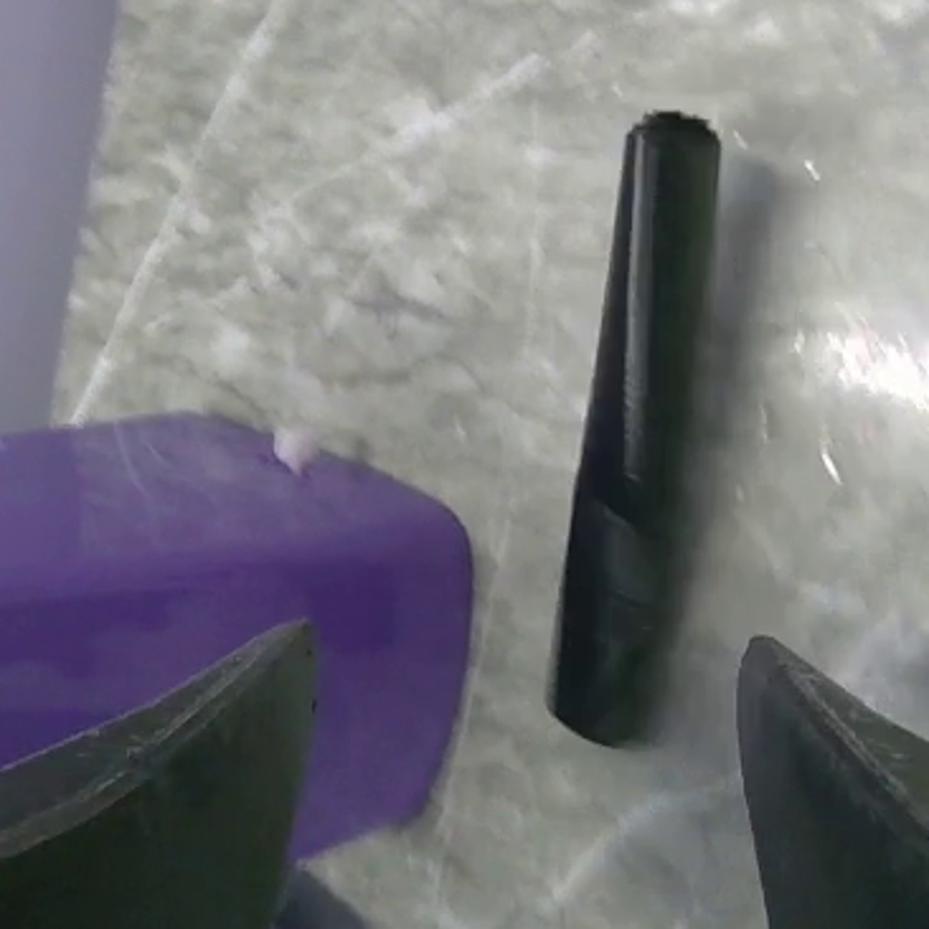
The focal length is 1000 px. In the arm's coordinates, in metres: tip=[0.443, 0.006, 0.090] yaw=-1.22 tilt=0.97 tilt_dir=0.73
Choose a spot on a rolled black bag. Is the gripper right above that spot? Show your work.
Rolled black bag: pixel (635, 425)
Where the gripper would land: (704, 613)
Offset right in the image ~ -0.008 m
Offset up in the image ~ 0.039 m
Image right, in the arm's axes = (cos(yaw), sin(yaw)) = (cos(-1.22), sin(-1.22)) = (0.344, -0.939)
Image up, in the arm's axes = (-sin(yaw), cos(yaw)) = (0.939, 0.344)
Move = offset right * image right + offset up * image up = -0.008 * (0.344, -0.939) + 0.039 * (0.939, 0.344) = (0.034, 0.021) m
Goal = tip + move = (0.443, 0.006) + (0.034, 0.021) = (0.477, 0.027) m
Distance to move = sqrt(0.034**2 + 0.021**2) = 0.040 m
Lined up (within 0.02 m)? 0.040 >= 0.02, so no
